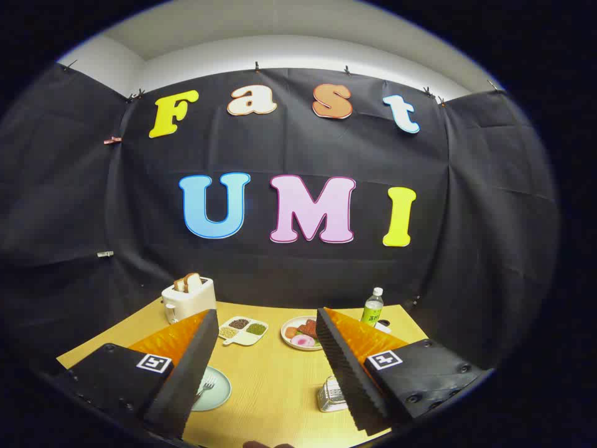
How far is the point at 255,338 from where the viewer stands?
56.5 cm

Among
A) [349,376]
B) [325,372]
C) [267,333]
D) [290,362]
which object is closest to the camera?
[349,376]

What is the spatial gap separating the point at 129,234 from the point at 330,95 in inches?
52.51

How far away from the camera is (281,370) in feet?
1.380

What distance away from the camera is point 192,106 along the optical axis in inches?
29.60

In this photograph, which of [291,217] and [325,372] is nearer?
[325,372]

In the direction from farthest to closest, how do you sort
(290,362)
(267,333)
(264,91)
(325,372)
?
(264,91) > (267,333) > (290,362) > (325,372)

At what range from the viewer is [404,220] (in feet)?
2.920

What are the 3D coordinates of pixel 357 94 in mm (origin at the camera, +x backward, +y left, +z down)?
(-813, -333, -755)

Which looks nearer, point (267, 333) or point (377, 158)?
point (267, 333)

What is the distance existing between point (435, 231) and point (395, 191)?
35.2cm

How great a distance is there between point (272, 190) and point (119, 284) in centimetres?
104.6

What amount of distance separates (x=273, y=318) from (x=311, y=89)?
1215 mm

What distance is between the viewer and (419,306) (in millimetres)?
953

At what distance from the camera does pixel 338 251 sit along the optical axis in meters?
0.878

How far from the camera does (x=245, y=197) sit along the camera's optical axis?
823mm

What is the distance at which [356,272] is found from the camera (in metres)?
0.896

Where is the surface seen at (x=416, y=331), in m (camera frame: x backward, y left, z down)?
(-0.562, -0.465, 0.440)

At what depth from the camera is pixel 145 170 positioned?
76.9cm

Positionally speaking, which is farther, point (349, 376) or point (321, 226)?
point (321, 226)

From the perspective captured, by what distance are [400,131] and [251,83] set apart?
79.1 cm

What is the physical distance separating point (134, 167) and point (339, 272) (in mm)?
1186

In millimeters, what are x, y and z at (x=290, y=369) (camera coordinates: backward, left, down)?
(-429, 2, 460)
